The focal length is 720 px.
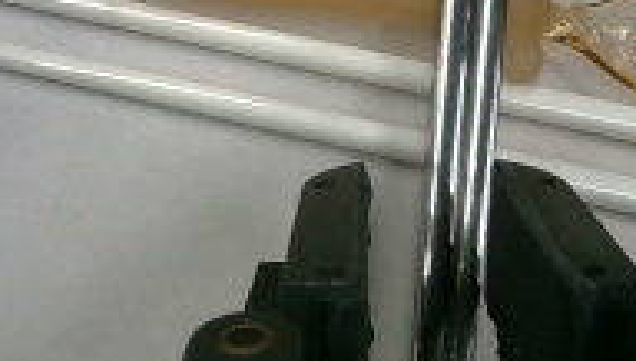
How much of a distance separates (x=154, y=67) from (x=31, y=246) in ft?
0.120

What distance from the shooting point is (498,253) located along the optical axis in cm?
9.6

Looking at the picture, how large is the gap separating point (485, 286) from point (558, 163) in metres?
0.040

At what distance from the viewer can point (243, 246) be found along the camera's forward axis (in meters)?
0.123

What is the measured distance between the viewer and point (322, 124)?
0.126m

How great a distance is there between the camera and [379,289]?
0.106 m

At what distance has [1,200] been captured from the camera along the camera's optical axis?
0.122 m

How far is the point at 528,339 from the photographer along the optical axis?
8.4cm

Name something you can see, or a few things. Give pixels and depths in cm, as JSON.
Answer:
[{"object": "white chopsticks", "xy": [173, 28], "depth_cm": 12.8}]

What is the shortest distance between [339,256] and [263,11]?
6.6 cm

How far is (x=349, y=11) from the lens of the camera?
0.126m

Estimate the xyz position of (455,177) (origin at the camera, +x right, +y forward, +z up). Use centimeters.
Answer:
(2.0, 10.3, 0.0)

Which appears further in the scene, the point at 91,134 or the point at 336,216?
the point at 91,134

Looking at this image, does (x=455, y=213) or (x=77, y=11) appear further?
(x=77, y=11)

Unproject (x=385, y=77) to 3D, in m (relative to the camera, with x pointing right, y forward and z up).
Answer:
(0.013, 0.131, 0.019)

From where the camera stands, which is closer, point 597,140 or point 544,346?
point 544,346

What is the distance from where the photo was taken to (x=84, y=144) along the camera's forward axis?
12.5 centimetres

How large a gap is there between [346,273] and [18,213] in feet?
0.227
